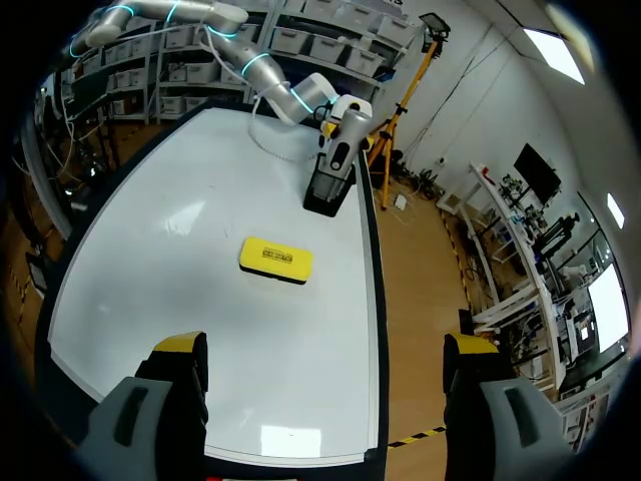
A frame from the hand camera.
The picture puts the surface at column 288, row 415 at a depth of 20.5cm.
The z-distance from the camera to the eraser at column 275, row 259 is 30.9cm.
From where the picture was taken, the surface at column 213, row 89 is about 152.0cm away.
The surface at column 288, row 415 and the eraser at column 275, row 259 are 22.7cm apart.
